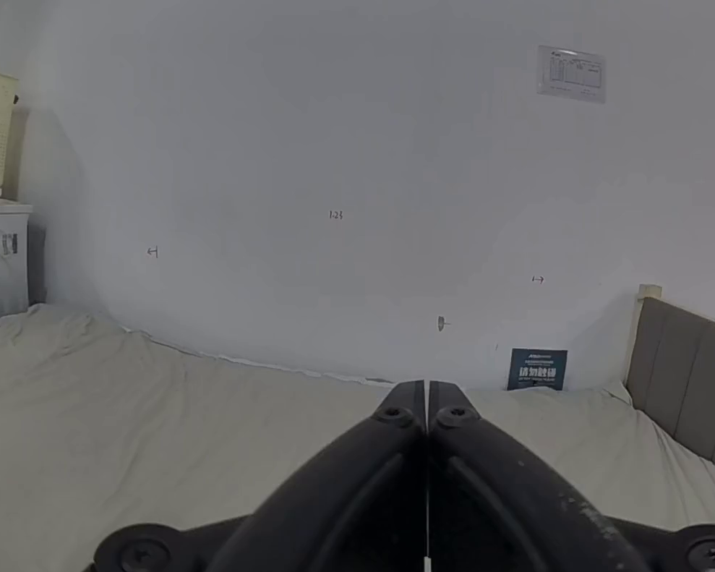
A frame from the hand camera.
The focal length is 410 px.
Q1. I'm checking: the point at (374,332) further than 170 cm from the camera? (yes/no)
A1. no

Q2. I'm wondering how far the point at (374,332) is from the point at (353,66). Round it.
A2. about 80 cm

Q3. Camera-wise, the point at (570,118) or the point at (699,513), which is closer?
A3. the point at (699,513)

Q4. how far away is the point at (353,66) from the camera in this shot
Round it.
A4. about 111 cm

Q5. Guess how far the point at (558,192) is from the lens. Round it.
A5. about 107 cm

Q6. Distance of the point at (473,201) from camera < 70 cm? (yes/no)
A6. no

